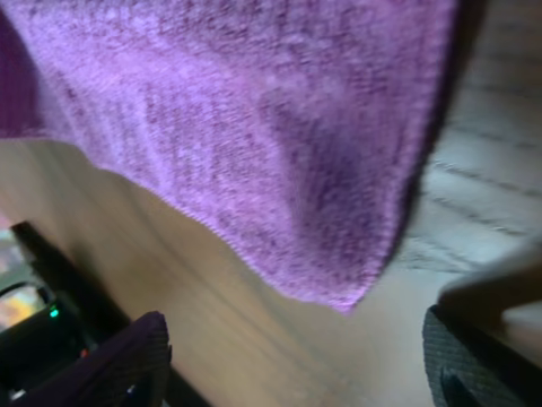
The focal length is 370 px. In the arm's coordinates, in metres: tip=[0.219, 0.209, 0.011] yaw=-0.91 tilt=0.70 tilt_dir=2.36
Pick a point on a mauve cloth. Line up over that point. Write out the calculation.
Mauve cloth: at (250, 103)
Where the gripper would land: (341, 285)
Error right in the picture ≈ -0.033 m
Error up in the picture ≈ 0.051 m
Picture right, in the arm's axes = (cos(yaw), sin(yaw)) = (cos(-0.91), sin(-0.91)) = (0.614, -0.790)
Picture up, in the arm's axes = (-sin(yaw), cos(yaw)) = (0.790, 0.614)
Move = error right * picture right + error up * picture up = -0.033 * (0.614, -0.790) + 0.051 * (0.790, 0.614) = (0.020, 0.057) m
New position = tip + move = (0.219, 0.209) + (0.020, 0.057) = (0.239, 0.266) m
Distance to move = sqrt(0.020^2 + 0.057^2) = 0.060 m
Lined up already (within 0.02 m)? 0.060 >= 0.02, so no
